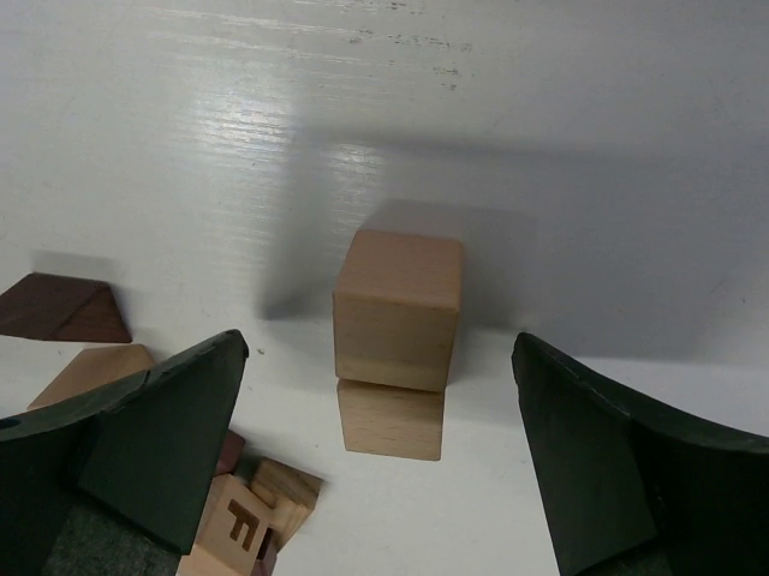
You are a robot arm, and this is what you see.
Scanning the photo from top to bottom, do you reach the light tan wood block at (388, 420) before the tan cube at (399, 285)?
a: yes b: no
b: no
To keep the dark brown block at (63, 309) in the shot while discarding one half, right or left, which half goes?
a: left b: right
b: right
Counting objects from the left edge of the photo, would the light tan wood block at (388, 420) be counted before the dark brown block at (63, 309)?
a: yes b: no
b: no
